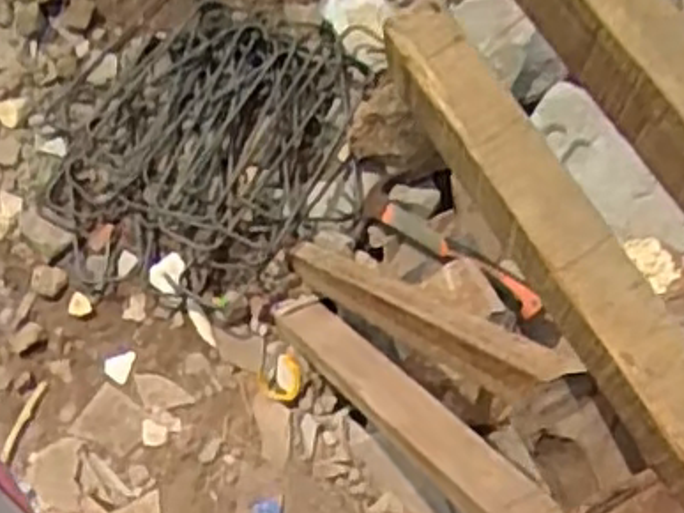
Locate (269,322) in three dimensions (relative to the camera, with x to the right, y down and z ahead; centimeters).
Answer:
(-10.0, 9.1, 138.6)

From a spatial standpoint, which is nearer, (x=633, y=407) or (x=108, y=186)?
(x=633, y=407)

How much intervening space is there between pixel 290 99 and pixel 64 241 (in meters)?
0.38

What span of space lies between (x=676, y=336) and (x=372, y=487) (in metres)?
0.94

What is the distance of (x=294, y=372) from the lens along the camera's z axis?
54.23 inches

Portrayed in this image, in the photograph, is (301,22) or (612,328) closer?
(612,328)

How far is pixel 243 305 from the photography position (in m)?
1.38

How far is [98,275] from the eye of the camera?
1.39 metres

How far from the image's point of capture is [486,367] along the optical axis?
913 millimetres

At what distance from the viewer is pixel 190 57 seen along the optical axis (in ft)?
4.84

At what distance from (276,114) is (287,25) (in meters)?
0.17

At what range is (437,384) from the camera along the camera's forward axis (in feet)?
4.18

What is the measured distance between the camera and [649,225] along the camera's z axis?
1347 mm

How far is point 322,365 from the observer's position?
4.335 ft

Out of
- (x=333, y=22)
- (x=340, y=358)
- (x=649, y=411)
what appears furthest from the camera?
(x=333, y=22)

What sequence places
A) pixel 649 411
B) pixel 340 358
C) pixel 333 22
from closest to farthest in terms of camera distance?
1. pixel 649 411
2. pixel 340 358
3. pixel 333 22

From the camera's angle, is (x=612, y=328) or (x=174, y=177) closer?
(x=612, y=328)

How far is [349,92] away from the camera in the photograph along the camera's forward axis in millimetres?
1498

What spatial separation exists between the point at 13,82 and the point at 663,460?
1217mm

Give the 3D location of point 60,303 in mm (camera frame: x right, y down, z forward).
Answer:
(-389, 65, 1392)

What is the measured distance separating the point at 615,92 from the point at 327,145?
3.097 ft

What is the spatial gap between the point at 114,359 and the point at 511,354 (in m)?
0.66

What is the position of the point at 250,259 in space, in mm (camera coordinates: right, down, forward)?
(-126, 4, 1377)
